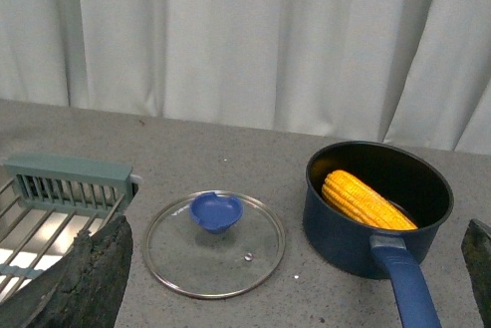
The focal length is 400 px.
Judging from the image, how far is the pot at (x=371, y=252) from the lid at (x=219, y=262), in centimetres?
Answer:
17.2 cm
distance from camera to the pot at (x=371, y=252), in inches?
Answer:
15.3 in
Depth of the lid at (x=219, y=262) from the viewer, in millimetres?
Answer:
456 mm
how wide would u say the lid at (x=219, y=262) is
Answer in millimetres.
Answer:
167 mm
